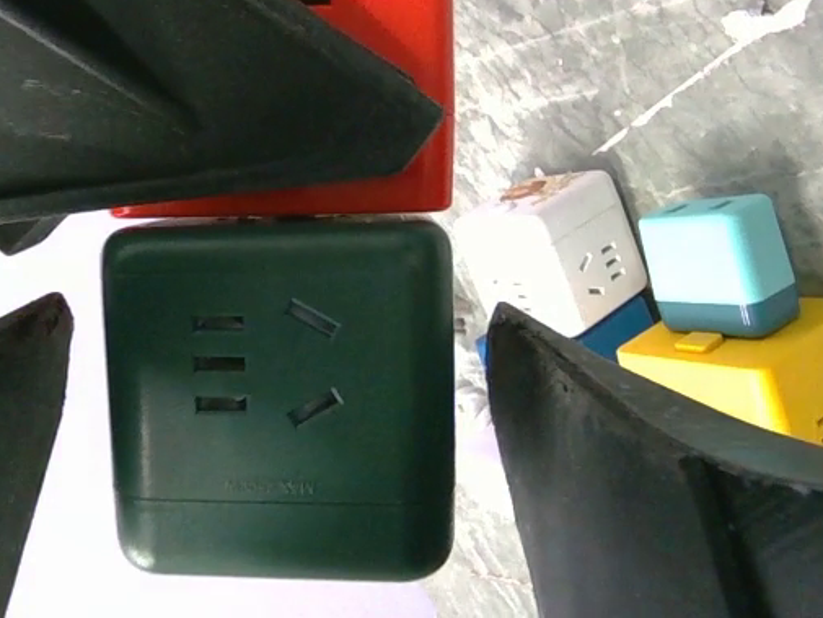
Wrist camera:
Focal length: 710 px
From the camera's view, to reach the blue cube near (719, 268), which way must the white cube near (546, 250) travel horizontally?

right

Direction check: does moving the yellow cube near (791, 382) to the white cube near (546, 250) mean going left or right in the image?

left

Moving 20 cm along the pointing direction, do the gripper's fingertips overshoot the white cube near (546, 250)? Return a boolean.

true

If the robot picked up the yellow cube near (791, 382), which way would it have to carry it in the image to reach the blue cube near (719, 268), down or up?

up

